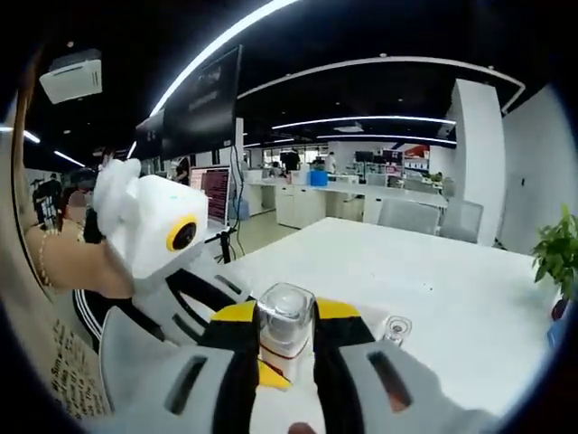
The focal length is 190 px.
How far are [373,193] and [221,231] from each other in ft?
7.521

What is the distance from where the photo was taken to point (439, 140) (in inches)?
157.24

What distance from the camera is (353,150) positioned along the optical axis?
16.124 ft

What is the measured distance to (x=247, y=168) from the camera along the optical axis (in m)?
4.133

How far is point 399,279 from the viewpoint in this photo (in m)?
0.539

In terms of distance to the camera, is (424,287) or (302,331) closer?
(302,331)

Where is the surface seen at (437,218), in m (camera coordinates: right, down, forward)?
(0.953, 0.013, 0.926)

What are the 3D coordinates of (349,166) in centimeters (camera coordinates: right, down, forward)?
(176.0, -138.9, 499.7)

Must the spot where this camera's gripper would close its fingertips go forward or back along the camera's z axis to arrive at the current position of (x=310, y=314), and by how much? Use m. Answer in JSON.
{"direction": "back", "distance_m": 0.032}

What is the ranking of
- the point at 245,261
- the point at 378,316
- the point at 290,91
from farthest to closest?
the point at 290,91, the point at 245,261, the point at 378,316

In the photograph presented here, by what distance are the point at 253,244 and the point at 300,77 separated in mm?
2880

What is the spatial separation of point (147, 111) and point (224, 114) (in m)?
3.892

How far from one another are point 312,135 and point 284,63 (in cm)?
297.2

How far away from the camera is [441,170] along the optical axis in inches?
161.33

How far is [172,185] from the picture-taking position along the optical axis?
107mm

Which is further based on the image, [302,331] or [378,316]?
[378,316]

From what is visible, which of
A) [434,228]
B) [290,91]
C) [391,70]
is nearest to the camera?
[434,228]

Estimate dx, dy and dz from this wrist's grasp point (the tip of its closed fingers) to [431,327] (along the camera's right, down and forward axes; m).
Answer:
(0.352, 0.225, 0.183)

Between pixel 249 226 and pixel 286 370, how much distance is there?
3339mm

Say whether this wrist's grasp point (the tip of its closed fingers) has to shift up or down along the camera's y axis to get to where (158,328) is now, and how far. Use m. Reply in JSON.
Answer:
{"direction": "down", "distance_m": 0.020}

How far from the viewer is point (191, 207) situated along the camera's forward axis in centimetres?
10.8

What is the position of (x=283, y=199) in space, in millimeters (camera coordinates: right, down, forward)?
(-68, -289, 3223)

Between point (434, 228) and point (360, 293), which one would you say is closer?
point (360, 293)

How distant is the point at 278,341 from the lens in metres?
0.095

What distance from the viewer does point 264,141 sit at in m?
5.053

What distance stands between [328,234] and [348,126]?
4.980 m

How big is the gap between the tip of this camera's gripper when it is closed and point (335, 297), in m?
0.434
